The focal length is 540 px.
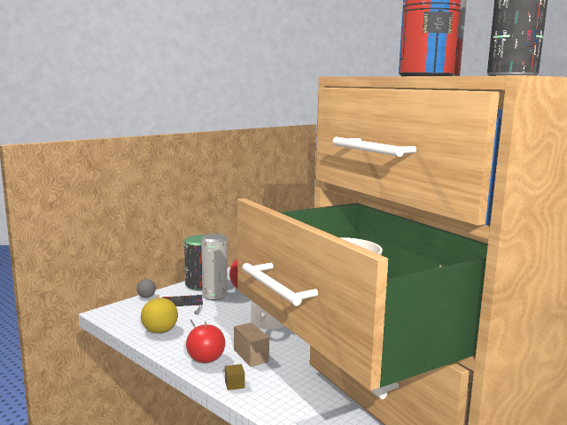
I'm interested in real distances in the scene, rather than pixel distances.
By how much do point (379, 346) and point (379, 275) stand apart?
0.07 metres

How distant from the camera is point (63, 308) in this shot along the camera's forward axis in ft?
4.37

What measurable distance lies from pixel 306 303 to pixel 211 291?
1.831 feet

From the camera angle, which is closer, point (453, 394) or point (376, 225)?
point (453, 394)

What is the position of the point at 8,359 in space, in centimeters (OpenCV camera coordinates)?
(-123.5, 65.8, 240.2)

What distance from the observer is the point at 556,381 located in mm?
648

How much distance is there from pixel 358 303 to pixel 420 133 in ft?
0.69

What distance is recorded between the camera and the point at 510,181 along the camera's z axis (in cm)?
52.4

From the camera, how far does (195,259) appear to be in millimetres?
1166

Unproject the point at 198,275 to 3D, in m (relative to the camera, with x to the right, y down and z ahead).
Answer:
(-0.185, 0.139, 1.173)

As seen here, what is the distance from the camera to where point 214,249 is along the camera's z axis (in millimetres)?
1103

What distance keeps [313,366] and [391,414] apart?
201mm

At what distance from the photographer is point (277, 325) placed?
3.302 feet

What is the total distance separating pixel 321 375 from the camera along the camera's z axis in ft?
2.78

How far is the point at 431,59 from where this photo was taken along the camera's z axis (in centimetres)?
62.3

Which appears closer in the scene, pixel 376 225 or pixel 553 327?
pixel 553 327

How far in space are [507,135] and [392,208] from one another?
0.606ft

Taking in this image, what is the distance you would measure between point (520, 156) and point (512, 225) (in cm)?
7.0

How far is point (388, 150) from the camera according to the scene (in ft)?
1.94

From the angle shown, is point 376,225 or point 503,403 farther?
point 376,225

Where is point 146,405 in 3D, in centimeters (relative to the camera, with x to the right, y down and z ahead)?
(-40.3, 56.8, 157.8)
